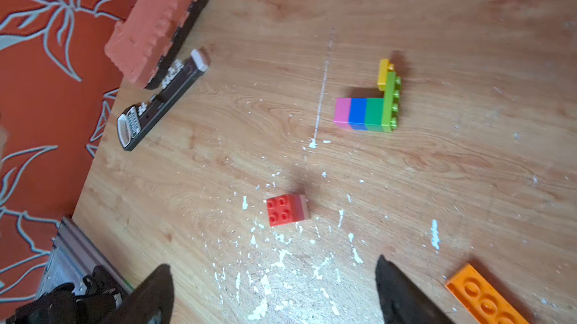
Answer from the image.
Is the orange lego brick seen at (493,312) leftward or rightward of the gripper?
right
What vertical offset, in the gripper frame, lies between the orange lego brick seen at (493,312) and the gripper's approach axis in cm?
down 15.7 centimeters
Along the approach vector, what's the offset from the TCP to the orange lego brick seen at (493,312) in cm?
about 7.9 centimeters
